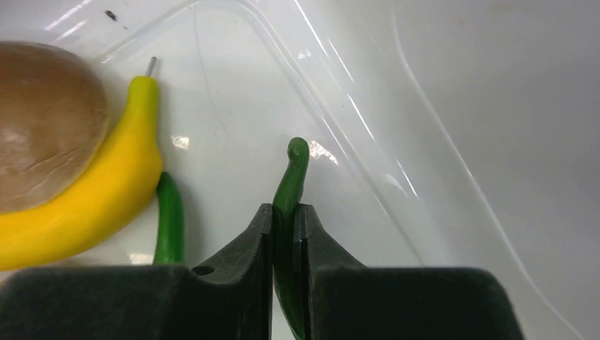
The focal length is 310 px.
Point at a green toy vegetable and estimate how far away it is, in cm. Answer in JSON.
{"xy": [171, 230], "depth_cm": 15.1}
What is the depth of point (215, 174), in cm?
16.8
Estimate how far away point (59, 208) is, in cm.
12.8
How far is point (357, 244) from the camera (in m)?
0.18
